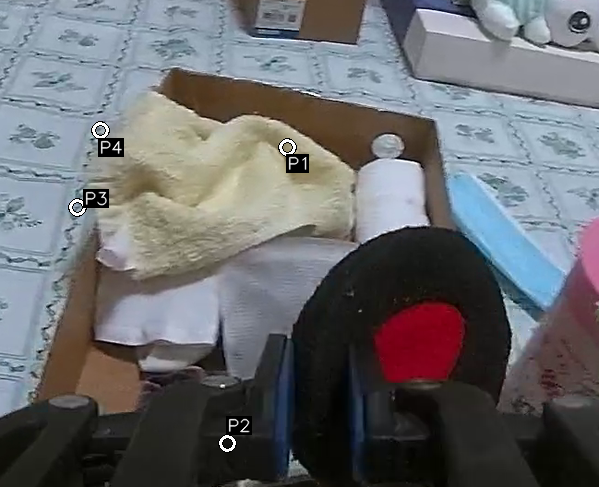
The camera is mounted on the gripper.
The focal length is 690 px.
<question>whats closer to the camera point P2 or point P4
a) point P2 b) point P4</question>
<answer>a</answer>
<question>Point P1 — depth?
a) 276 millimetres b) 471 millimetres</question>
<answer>b</answer>
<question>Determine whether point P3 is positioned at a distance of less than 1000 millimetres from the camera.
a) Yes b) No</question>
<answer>a</answer>
